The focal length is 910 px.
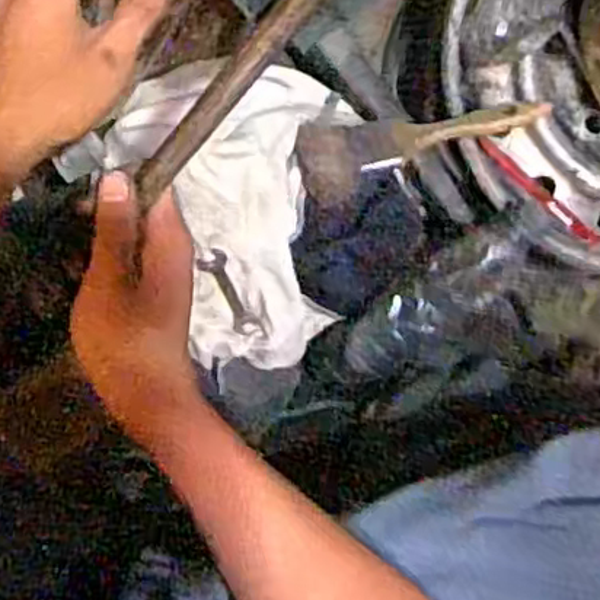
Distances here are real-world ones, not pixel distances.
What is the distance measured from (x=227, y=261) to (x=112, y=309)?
0.265 m

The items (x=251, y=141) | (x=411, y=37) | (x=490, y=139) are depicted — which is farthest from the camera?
(x=411, y=37)

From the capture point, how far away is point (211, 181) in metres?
0.685

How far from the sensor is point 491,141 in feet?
2.560

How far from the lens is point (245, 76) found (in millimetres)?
413

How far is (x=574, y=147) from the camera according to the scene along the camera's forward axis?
79.6 centimetres

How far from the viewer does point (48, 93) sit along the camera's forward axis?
16.37 inches

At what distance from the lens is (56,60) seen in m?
0.421

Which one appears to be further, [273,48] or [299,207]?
[299,207]

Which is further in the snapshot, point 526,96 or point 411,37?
point 411,37

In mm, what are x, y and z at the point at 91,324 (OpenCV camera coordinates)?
(-103, 12, 442)

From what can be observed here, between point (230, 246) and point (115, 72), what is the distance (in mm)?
291

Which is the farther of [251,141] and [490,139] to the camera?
[490,139]

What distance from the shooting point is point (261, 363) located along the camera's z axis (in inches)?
30.53

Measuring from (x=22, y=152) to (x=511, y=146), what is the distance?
483 millimetres

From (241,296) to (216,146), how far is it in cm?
12.5

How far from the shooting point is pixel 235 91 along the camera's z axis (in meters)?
0.415

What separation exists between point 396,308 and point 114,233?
0.390m

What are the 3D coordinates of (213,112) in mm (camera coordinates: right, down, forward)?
(-41, -89, 424)

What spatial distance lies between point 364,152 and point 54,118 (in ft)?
1.224

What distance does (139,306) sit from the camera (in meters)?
0.450

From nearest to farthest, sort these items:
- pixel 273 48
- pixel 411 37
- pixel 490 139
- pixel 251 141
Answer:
pixel 273 48, pixel 251 141, pixel 490 139, pixel 411 37

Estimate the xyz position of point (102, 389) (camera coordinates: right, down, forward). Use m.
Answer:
(-0.097, 0.044, 0.443)
